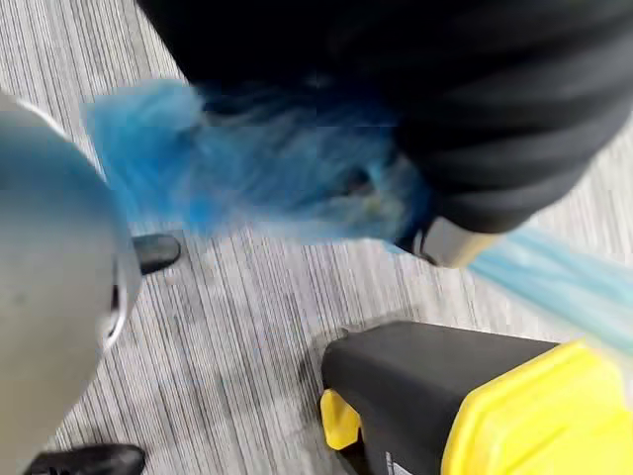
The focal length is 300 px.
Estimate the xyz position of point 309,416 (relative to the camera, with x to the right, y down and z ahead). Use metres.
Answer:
(-0.038, 0.367, 0.646)

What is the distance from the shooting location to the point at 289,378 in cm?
63.3

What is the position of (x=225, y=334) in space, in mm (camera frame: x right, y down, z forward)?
(-199, 173, 583)

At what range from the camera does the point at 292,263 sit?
653mm

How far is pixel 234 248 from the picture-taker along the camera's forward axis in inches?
23.72

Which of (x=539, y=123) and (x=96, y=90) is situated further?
(x=96, y=90)

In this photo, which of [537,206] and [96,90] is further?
[96,90]

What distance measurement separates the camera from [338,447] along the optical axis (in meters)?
0.617

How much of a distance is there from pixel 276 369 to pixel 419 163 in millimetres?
629

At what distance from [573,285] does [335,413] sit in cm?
56.2

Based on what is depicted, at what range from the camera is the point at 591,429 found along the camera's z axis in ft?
1.100

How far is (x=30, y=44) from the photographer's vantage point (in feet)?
1.565

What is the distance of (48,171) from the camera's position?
0.365 feet

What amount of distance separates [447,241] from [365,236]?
0.026 m

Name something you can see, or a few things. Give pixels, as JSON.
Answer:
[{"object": "trash can", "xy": [415, 380]}]

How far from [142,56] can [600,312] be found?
0.731 m

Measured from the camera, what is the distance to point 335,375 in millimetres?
597

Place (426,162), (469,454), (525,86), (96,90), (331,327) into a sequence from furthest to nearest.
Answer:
(331,327) > (96,90) > (469,454) > (426,162) > (525,86)
